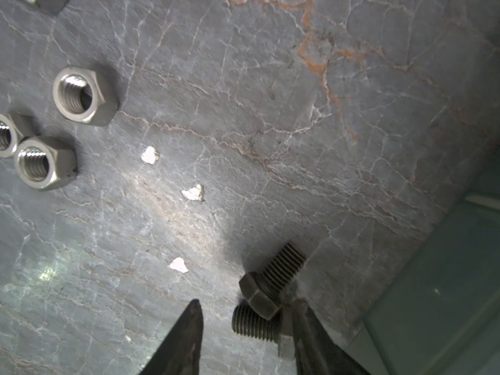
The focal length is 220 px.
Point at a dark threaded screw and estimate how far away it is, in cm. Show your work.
Pixel: (250, 325)
Endpoints: (232, 317), (279, 328)
Apparent span = √((279 − 232)² + (328 − 317)²) = 48 px
True span ≈ 2.5 cm
Depth = focal length × true span ÷ apparent span = 220 × 2.5 ÷ 48 = 11.5 cm
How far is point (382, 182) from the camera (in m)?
0.11
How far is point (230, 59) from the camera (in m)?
0.11
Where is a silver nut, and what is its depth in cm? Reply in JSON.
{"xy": [83, 92], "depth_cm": 11.4}
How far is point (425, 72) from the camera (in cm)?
10.0
